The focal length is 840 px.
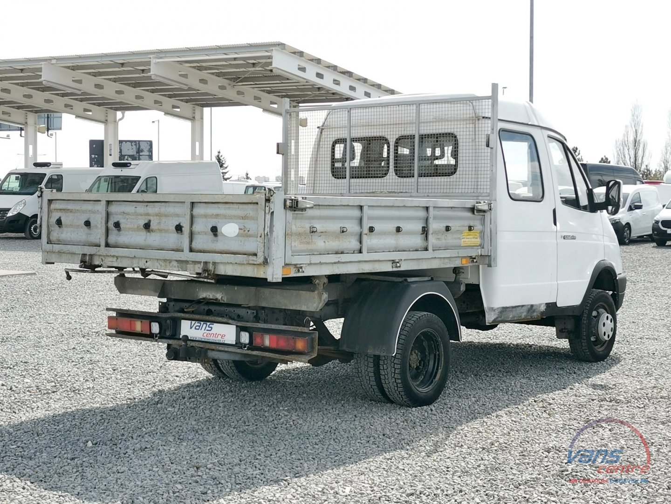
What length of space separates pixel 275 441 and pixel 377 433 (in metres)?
0.70

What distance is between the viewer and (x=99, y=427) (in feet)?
19.0

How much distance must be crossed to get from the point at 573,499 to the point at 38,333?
7.03 metres

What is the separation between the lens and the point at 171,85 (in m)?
26.5

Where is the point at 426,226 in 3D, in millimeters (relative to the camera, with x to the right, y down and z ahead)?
(678, -193, 6246)

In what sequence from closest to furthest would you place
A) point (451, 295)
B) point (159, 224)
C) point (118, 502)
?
1. point (118, 502)
2. point (159, 224)
3. point (451, 295)

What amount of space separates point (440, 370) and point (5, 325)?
20.0ft

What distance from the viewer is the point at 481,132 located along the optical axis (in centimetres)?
727

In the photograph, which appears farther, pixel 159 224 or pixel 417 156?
pixel 417 156

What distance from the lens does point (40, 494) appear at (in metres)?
4.47

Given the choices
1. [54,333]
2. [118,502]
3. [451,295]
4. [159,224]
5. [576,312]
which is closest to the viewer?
[118,502]

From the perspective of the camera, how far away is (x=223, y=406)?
6.44 meters

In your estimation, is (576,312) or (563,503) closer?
(563,503)

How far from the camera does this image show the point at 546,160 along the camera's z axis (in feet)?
25.6

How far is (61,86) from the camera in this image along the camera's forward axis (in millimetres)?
27859

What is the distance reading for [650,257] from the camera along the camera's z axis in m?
22.4

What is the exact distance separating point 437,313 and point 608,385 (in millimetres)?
1773

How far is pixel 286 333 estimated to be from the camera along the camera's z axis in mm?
5723

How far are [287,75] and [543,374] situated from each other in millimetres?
17374

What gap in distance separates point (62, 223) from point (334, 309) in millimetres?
2123

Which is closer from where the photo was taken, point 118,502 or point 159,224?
point 118,502

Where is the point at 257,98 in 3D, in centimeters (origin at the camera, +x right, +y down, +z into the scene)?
(-278, -545, 2973)

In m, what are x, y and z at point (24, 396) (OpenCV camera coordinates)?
(-2.48, 1.15, 6.67)
